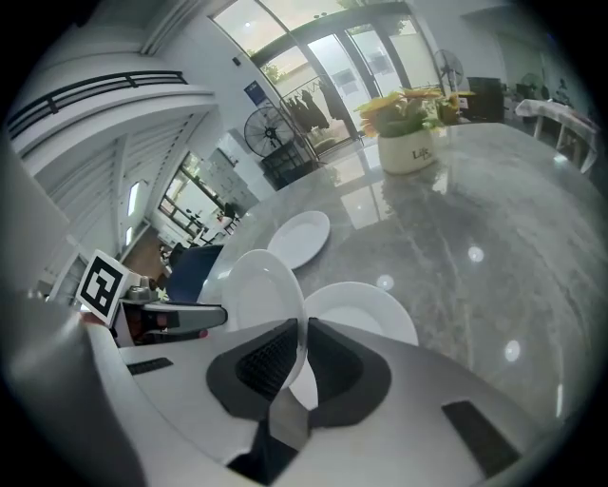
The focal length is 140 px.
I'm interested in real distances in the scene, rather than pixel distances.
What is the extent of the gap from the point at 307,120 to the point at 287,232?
3.04m

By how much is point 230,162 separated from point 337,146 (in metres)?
2.50

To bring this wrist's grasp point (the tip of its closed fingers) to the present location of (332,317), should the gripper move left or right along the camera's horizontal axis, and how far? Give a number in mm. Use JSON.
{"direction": "right", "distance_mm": 42}

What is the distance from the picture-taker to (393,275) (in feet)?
0.52

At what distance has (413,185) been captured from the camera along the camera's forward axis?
216mm

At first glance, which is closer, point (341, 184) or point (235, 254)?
point (341, 184)

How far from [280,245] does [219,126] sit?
3.76 meters

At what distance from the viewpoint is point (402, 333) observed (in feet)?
0.36

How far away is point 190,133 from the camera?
2293 millimetres

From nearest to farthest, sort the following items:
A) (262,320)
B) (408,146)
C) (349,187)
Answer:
(262,320), (408,146), (349,187)

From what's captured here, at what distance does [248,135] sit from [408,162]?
3423mm

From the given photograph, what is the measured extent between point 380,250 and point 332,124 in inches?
146.14

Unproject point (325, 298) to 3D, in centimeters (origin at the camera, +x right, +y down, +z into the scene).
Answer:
(2.7, 6.7, 17.9)

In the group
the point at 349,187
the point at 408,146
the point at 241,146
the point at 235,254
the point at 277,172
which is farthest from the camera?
the point at 277,172

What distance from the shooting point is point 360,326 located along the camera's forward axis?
145 mm

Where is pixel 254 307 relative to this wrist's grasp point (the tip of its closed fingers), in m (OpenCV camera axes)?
(-0.051, 0.016, 0.043)

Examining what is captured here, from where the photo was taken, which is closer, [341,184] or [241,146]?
[341,184]

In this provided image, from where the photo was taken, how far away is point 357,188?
0.30 meters

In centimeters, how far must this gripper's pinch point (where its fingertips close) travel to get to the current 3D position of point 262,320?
5.7

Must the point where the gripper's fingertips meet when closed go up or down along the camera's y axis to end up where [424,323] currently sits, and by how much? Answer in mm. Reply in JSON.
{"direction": "down", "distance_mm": 25}

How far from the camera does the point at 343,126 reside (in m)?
2.62

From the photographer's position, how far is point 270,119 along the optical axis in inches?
88.92

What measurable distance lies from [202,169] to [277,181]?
1801 mm

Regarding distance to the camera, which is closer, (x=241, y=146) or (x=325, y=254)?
(x=325, y=254)

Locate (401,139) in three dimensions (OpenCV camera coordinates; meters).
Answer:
(0.176, -0.197, 0.194)

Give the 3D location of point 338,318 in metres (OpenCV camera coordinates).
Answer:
(0.042, 0.088, 0.164)

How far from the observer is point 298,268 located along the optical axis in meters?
0.25
